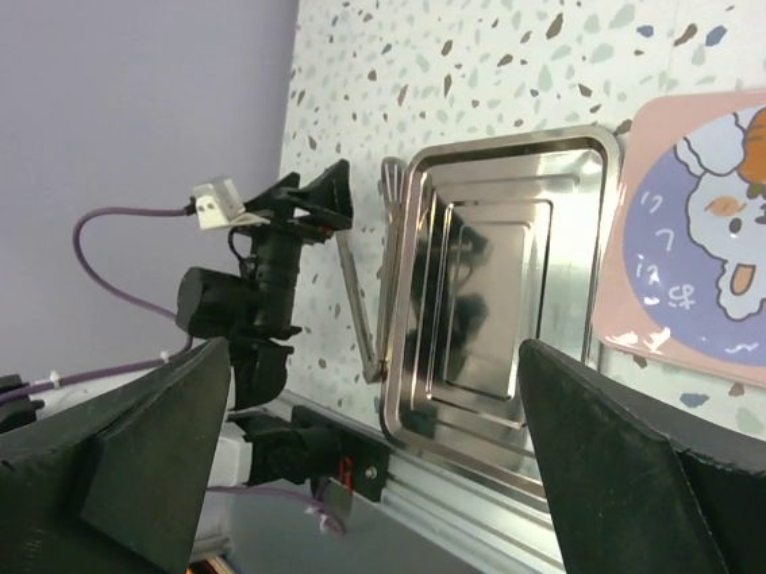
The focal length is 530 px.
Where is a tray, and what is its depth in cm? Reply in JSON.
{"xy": [507, 214], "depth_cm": 53.5}
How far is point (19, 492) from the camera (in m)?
0.063
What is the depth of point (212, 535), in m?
0.890
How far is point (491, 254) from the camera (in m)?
0.547
